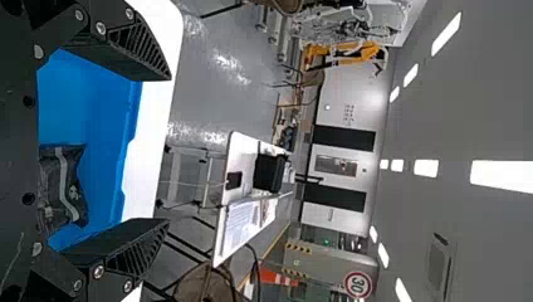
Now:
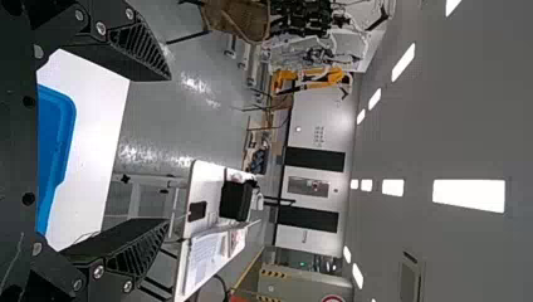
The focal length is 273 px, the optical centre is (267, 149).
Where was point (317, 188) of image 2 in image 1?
[345, 167]
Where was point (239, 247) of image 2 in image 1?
[270, 218]
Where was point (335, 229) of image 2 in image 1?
[361, 209]
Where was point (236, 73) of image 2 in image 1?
[267, 48]
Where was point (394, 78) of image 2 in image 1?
[434, 52]
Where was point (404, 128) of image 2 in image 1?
[442, 107]
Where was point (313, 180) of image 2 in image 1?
[341, 159]
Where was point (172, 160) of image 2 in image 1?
[206, 134]
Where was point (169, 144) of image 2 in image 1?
[202, 118]
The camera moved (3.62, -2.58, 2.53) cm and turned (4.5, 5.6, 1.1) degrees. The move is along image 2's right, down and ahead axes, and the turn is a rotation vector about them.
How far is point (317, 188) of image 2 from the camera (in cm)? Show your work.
Match in image 1: (345, 167)
Lens distortion: small
Without the rotation = (345, 167) rotated by (-4.5, -5.6, -1.1) degrees = (318, 187)
Disparity in x = 318 - 317 = 1 px, too small to triangulate
Depth: about 838.7 cm
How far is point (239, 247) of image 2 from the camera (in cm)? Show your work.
Match in image 1: (270, 218)
Lens distortion: small
Without the rotation = (270, 218) rotated by (-4.5, -5.6, -1.1) degrees = (245, 242)
Disparity in x = 245 - 239 = 6 px, too small to triangulate
Depth: about 199.2 cm
